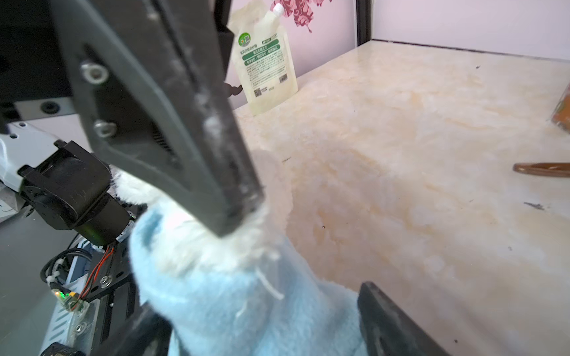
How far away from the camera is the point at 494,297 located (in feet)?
0.664

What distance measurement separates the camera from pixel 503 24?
18.14 inches

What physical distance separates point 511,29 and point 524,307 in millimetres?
506

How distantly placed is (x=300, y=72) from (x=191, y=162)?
2.348 feet

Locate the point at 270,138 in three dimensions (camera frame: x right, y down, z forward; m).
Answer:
(-0.032, -0.076, 0.449)

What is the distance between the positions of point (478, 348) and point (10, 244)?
2.410 ft

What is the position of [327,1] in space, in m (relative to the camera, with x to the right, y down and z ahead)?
(0.119, -0.478, 0.636)

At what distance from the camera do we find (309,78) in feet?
2.010

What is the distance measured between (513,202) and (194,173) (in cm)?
32.3

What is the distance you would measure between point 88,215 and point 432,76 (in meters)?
0.627

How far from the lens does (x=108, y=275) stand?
0.287m

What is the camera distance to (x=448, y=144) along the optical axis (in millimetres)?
327

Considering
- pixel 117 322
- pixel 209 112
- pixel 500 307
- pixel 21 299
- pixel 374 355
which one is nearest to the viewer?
pixel 209 112

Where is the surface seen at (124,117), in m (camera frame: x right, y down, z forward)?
(-0.062, -0.022, 0.079)

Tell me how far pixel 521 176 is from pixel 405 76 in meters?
0.295

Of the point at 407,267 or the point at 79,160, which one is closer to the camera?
the point at 407,267

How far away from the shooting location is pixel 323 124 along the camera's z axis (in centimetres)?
43.7

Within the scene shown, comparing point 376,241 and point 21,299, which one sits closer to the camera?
point 376,241

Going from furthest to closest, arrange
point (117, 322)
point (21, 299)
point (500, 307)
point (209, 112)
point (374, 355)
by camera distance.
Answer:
1. point (21, 299)
2. point (117, 322)
3. point (500, 307)
4. point (374, 355)
5. point (209, 112)

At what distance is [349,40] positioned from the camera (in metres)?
0.724

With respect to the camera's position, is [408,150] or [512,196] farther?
[408,150]

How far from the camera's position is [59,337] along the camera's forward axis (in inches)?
9.88

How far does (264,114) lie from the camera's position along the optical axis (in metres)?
0.529
